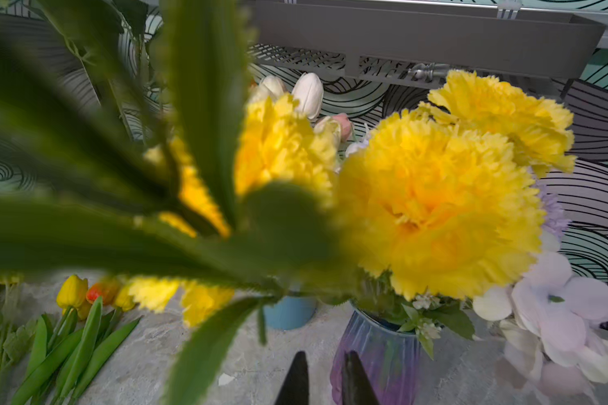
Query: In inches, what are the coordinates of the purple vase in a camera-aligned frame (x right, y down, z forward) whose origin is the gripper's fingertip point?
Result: (2.5, 2.9, 6.5)
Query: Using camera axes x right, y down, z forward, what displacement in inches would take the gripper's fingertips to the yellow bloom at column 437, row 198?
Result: (1.5, -2.1, -0.1)
